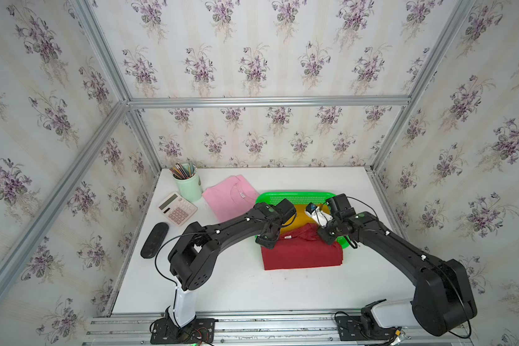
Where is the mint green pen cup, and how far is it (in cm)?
(190, 189), 104.6 cm
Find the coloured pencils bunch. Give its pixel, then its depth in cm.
(179, 172), 102.5 cm
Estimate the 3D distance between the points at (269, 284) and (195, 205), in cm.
49.6
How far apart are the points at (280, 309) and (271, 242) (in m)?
0.232
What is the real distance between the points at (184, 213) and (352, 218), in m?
0.720
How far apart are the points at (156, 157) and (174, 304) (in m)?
0.838
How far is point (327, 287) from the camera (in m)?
0.844
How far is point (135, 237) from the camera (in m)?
1.023
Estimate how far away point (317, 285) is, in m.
0.856
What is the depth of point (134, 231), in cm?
104.0
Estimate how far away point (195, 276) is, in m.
0.479
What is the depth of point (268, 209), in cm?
65.6
